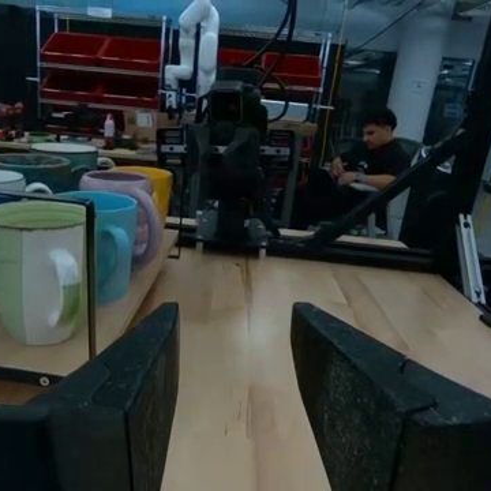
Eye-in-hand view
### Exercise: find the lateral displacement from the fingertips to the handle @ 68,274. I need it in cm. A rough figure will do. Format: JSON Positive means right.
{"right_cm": -11}

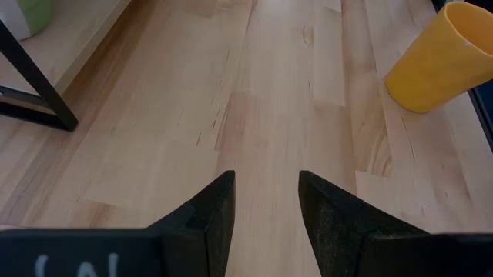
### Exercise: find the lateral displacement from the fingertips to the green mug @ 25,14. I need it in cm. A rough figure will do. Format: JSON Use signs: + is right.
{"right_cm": -17}

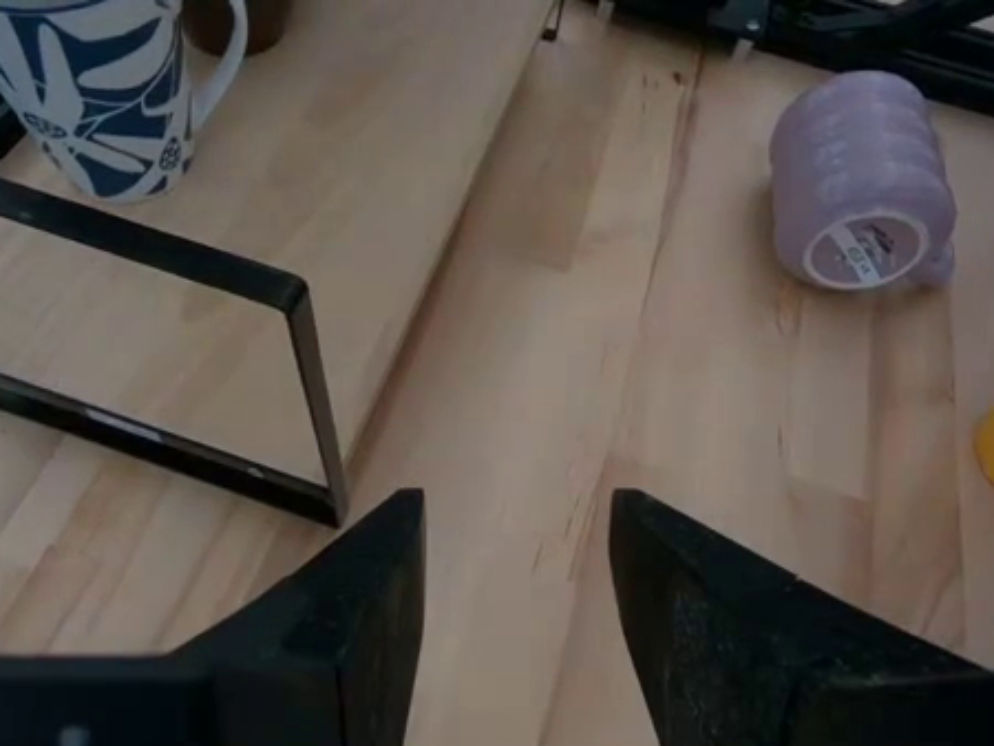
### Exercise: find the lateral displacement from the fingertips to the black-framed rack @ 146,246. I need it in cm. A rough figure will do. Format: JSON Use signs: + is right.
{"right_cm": -9}

